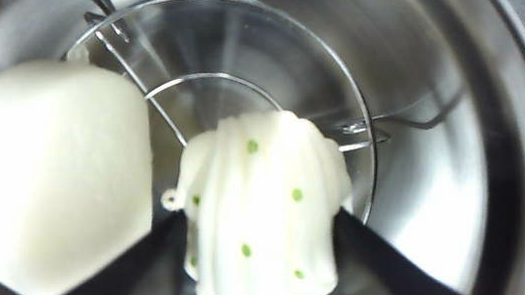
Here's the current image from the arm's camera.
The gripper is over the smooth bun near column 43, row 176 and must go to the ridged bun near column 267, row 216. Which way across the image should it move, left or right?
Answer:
right
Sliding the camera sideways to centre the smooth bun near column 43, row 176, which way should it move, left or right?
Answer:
left
